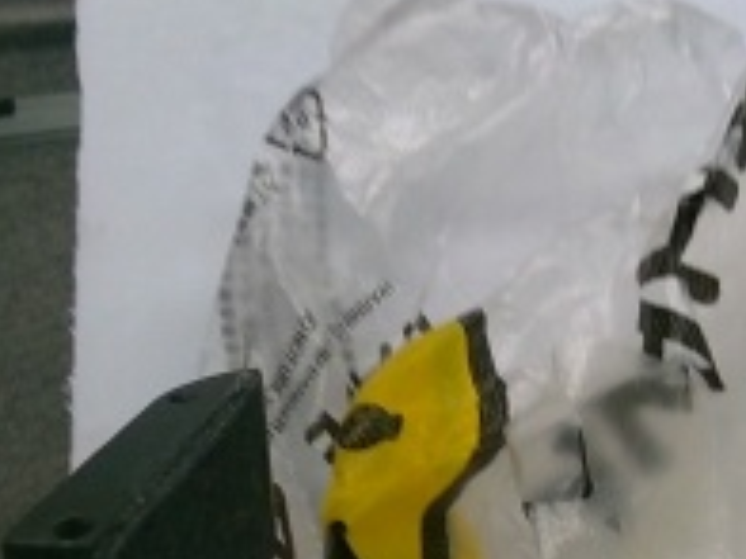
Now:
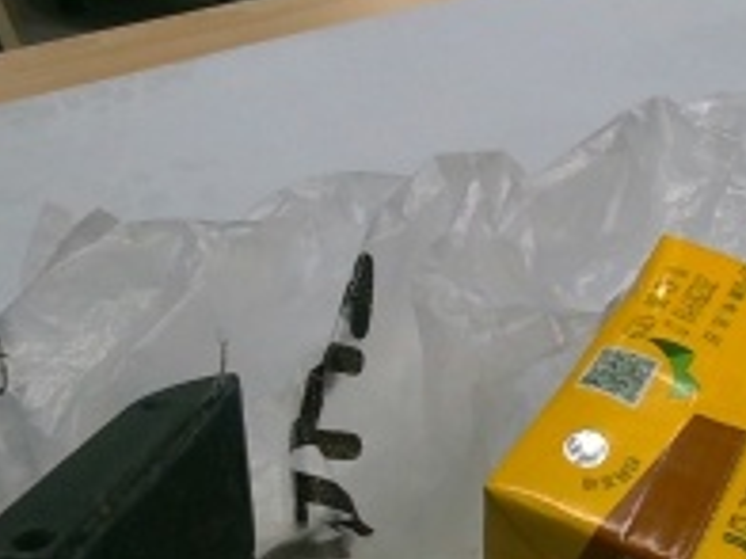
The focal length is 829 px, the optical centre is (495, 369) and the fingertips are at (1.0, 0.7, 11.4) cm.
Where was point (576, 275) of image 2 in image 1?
out of view
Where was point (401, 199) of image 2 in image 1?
out of view
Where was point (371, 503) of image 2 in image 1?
[723, 356]
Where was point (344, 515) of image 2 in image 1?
[701, 361]
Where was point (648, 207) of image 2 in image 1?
out of view
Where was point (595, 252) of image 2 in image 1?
out of view
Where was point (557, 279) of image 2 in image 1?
out of view
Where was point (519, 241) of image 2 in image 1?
out of view
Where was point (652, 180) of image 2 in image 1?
out of view
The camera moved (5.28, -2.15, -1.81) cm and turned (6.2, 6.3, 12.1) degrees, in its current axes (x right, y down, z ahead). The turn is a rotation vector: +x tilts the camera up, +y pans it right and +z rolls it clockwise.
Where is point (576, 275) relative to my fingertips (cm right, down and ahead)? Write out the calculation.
Same point in image 1: out of view, so can't triangulate
Depth by eye ≈ 20.2 cm
Right of the camera = (x - centre x) * depth / focal length = (576 - 495) * 20.2 / 829 = 2.0 cm
Down from the camera = (y - centre y) * depth / focal length = (275 - 369) * 20.2 / 829 = -2.3 cm
From the fingertips = (right, down, depth) - fingertips = (2.0, -2.3, 20.2) - (1.0, 0.7, 11.4) = (1.0, -3.0, 8.8) cm
Is that point where the fingertips would close? no
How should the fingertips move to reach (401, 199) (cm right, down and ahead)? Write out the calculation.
Same point in image 1: out of view, so can't triangulate
Depth by eye ≈ 19.4 cm
Right of the camera = (x - centre x) * depth / focal length = (401 - 495) * 19.4 / 829 = -2.2 cm
Down from the camera = (y - centre y) * depth / focal length = (199 - 369) * 19.4 / 829 = -4.0 cm
From the fingertips = (right, down, depth) - fingertips = (-2.2, -4.0, 19.4) - (1.0, 0.7, 11.4) = (-3.2, -4.7, 8.0) cm
Is that point where the fingertips would close? no
